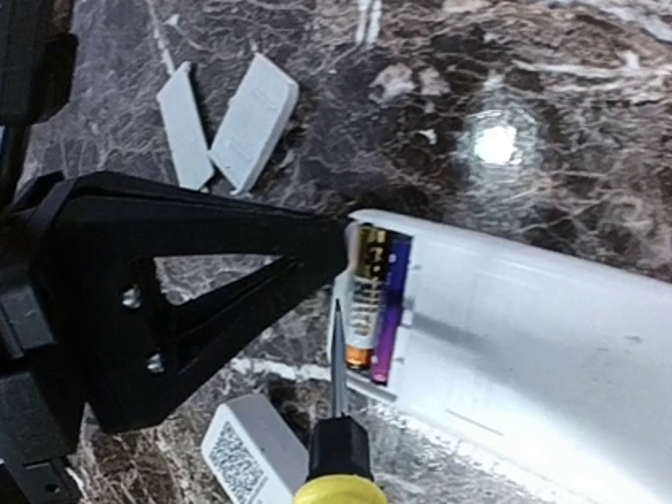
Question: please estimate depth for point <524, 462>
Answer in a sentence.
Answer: Point <524, 462> sits about 124 mm away.

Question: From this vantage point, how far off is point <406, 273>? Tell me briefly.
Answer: 149 mm.

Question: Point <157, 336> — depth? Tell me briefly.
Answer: 146 mm or so.

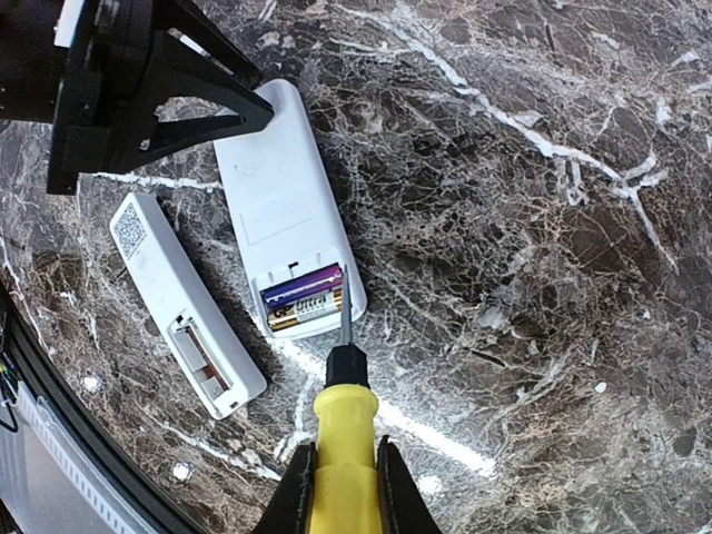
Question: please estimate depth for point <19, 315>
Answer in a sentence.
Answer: Point <19, 315> sits about 320 mm away.

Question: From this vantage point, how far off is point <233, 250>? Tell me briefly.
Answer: 212 mm.

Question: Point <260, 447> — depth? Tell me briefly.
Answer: 210 mm or so.

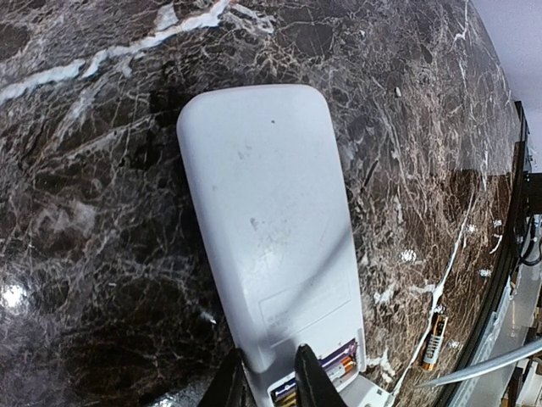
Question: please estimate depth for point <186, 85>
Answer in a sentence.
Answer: Point <186, 85> sits about 93 mm away.

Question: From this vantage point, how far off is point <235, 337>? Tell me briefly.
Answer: 88 mm.

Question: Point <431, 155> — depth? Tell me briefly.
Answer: 170 mm or so.

